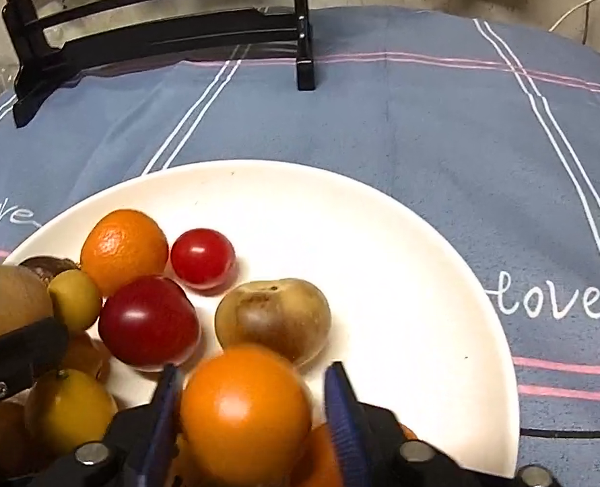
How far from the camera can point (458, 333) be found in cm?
15.8

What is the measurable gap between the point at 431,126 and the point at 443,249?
160mm

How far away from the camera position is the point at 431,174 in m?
0.262

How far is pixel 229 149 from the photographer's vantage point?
305 millimetres

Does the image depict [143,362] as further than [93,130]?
No

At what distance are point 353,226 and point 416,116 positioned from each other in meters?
0.159

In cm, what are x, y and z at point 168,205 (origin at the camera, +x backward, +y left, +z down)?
(-22.7, 7.4, -2.2)

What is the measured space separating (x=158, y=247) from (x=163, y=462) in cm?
11.9

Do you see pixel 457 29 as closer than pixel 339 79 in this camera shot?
No

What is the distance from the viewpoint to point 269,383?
0.098m

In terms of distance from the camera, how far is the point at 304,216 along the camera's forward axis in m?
0.217

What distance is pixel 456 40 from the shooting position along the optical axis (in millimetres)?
419

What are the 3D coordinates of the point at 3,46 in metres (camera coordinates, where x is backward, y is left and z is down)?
(-1.066, 1.019, -0.732)

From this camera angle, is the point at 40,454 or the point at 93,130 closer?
the point at 40,454

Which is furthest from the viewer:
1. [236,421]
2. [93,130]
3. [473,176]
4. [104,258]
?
[93,130]

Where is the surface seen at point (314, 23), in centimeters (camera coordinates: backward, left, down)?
(-50.1, -2.6, -29.5)

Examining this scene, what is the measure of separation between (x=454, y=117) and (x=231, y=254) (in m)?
0.222

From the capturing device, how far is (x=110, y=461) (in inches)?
2.66

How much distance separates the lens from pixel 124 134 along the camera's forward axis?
0.326m

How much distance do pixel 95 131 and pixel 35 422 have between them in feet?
0.947

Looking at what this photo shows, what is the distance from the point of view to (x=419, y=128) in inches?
11.83

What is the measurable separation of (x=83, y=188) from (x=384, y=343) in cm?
24.2

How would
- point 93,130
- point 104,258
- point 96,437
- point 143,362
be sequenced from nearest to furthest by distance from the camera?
point 96,437
point 143,362
point 104,258
point 93,130
